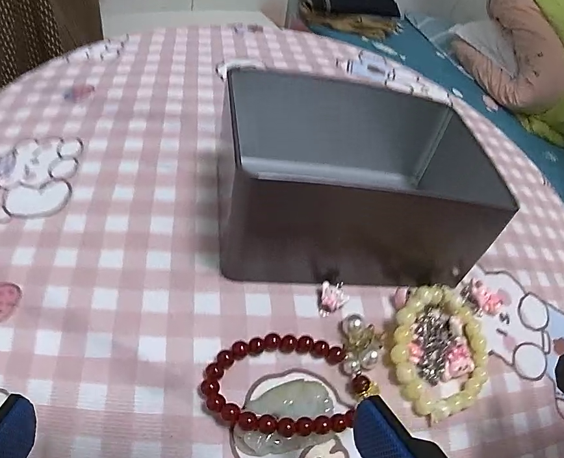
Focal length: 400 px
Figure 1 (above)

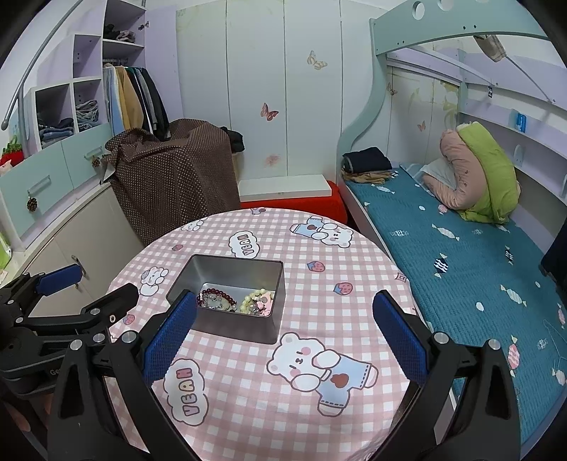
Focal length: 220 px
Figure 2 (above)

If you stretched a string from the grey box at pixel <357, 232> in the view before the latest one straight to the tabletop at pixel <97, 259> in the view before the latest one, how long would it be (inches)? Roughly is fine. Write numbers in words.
Five inches.
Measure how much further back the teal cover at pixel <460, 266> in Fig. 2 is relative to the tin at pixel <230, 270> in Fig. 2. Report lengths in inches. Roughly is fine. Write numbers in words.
Fourteen inches.
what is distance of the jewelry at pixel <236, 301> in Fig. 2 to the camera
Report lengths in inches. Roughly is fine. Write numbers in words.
Twelve inches.
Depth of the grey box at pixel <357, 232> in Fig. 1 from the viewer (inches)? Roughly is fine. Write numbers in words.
Seven inches.
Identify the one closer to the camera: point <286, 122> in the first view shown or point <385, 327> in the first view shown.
Point <385, 327> in the first view shown.
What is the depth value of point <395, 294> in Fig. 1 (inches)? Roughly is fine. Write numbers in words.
Eight inches.
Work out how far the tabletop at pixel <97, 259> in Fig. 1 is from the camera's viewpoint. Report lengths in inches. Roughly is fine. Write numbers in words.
Seven inches.
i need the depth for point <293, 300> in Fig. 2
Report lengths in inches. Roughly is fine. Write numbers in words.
Thirteen inches.
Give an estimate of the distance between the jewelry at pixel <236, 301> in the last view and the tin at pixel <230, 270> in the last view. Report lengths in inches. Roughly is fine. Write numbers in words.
Two inches.
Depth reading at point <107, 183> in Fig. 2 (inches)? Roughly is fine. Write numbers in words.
Thirty inches.
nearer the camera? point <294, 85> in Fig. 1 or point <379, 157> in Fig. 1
Point <294, 85> in Fig. 1.
